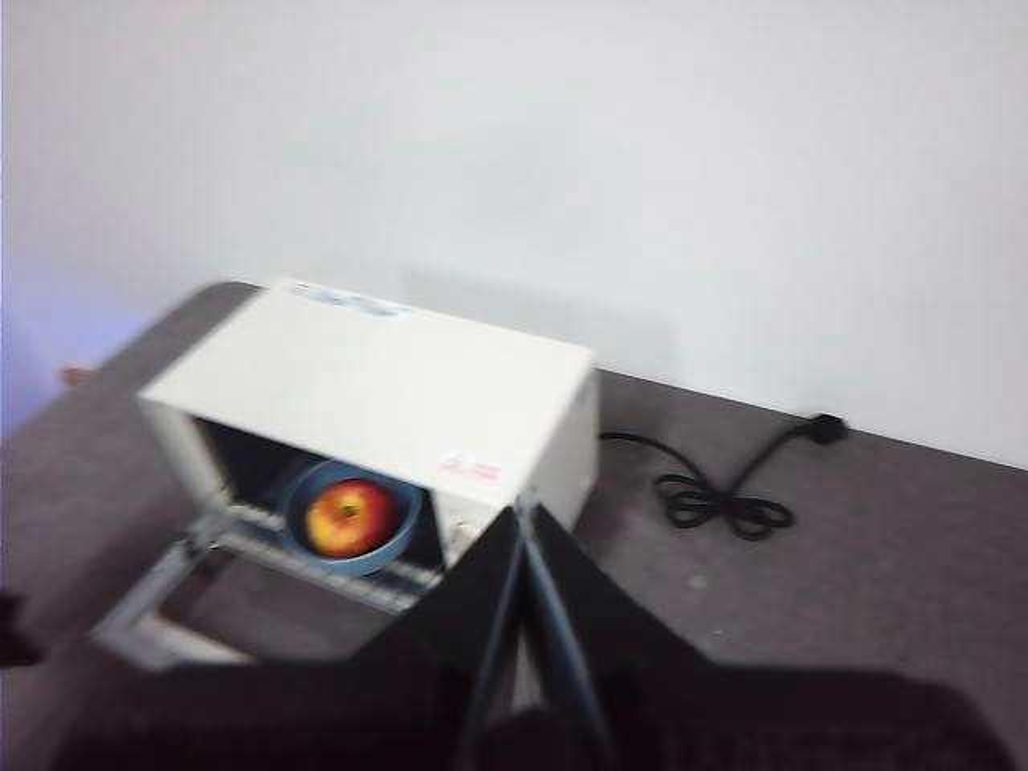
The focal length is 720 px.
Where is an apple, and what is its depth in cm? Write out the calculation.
Location: (350, 518)
Opposite edges: (308, 530), (394, 505)
Size in the image = sqrt((394 - 308)^2 + (530 - 505)^2) = 90 px
Real size: about 7.3 cm
Distance = focal length * real size / size in the image = 720 * 7.3 / 90 = 58.4 cm
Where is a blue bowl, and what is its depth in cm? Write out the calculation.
Location: (323, 474)
Opposite edges: (282, 497), (410, 540)
Size in the image = sqrt((410 - 282)^2 + (540 - 497)^2) = 135 px
Real size: about 12.2 cm
Distance = focal length * real size / size in the image = 720 * 12.2 / 135 = 65.1 cm
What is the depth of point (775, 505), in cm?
77.4
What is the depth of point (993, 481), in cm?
80.1
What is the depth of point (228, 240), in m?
1.057
